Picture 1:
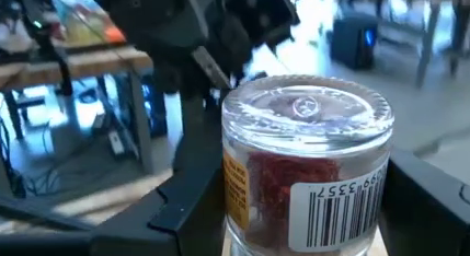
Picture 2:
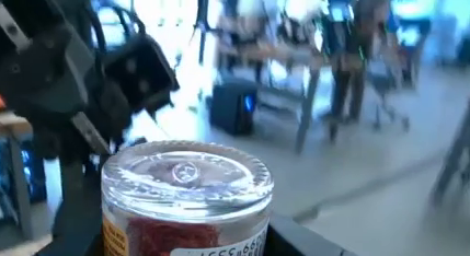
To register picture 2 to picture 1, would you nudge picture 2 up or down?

up

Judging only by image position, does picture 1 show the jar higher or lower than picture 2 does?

higher

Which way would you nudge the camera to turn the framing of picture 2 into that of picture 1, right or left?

left

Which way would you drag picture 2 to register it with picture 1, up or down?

up

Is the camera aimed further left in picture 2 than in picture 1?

no

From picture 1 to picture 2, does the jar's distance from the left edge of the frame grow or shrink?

shrink

